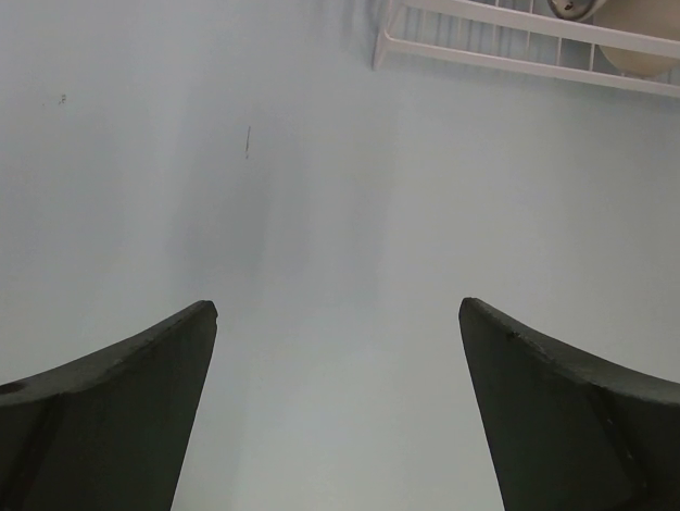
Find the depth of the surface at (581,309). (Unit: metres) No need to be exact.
Around 0.36m

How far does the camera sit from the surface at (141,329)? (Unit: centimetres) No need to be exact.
Around 32cm

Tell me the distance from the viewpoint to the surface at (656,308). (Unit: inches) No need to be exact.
Around 14in

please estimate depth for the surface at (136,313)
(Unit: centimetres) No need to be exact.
Around 32cm

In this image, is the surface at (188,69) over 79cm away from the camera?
No

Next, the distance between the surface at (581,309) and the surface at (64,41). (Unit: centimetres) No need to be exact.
Around 46cm

